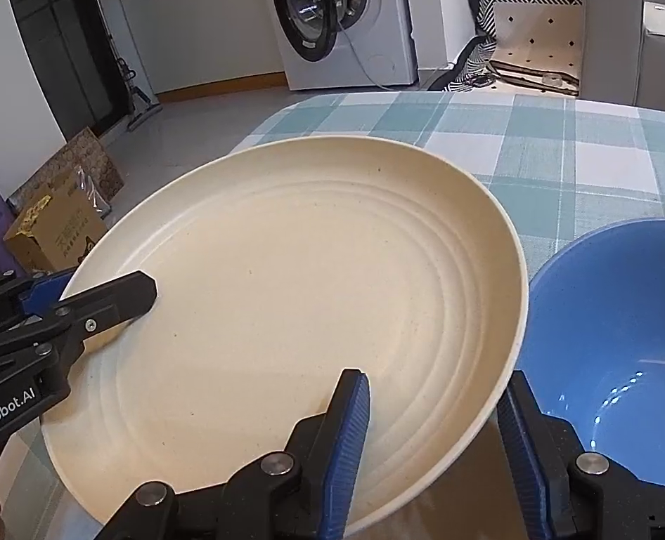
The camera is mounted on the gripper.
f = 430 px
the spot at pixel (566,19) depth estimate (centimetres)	153.4
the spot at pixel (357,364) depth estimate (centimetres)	14.7
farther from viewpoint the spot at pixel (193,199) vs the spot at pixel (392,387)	spot at pixel (193,199)
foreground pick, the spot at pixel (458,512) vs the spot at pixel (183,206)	spot at pixel (458,512)
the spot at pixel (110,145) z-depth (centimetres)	233.3
